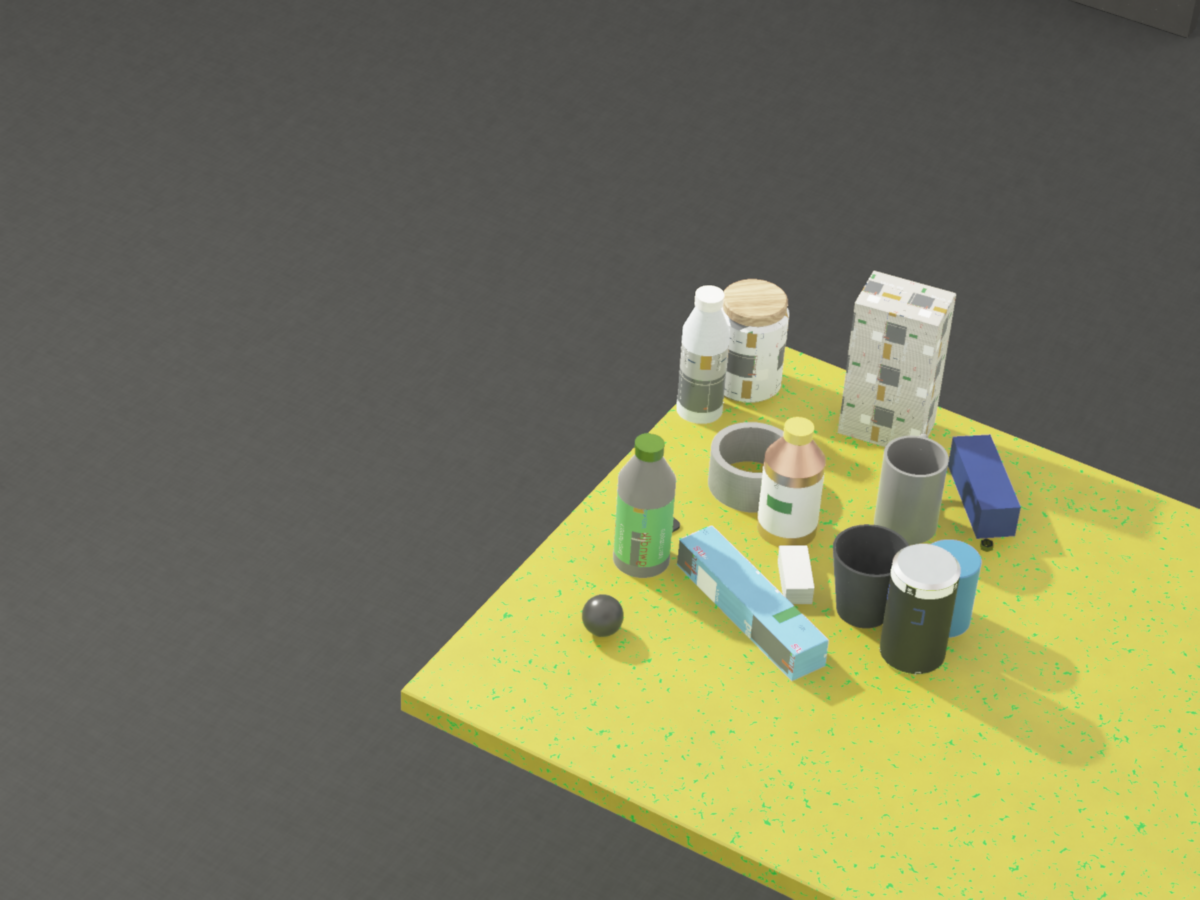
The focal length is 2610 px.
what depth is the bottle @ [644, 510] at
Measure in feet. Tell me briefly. About 8.6 ft.
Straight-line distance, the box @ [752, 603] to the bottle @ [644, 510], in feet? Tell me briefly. 0.5 ft
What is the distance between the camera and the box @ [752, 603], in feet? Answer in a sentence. The box @ [752, 603] sits about 8.5 ft away.
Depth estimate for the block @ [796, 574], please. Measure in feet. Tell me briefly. 8.7 ft or so.
